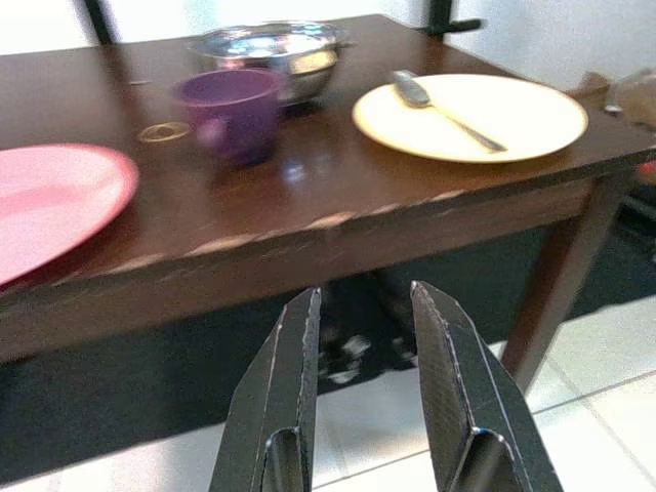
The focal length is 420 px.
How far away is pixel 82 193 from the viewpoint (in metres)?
0.36

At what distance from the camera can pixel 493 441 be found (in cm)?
6.5

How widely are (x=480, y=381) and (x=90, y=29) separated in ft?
3.98

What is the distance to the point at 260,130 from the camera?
0.37 meters

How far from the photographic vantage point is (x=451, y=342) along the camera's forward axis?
81 millimetres

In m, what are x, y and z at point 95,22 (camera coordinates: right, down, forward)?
(-0.546, -0.515, 0.976)

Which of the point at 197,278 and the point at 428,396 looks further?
the point at 197,278

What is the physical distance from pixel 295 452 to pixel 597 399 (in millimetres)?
1094

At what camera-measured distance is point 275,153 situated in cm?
41.6

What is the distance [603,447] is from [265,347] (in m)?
1.03

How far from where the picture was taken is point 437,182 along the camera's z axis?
35.9cm

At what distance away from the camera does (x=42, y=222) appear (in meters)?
0.34

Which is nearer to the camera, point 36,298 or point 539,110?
point 36,298

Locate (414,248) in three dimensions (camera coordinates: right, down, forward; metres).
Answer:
(0.075, 0.005, 0.373)

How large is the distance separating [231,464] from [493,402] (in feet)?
0.14

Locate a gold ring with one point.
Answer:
(162, 130)

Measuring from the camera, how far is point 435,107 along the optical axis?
18.70 inches
